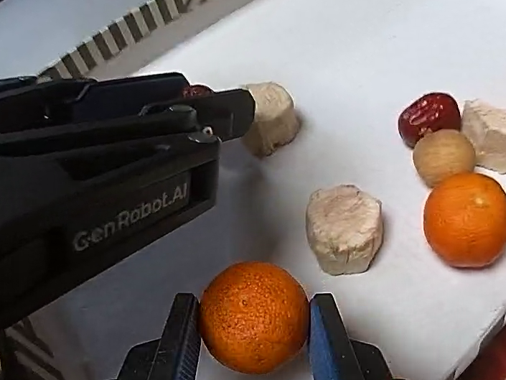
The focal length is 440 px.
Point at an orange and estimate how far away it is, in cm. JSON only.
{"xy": [253, 316], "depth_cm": 10.8}
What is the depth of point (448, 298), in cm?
13.8
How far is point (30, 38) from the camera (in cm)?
248.1
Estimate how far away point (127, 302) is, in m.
0.166
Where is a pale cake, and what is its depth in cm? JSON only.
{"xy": [275, 116], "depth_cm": 17.9}
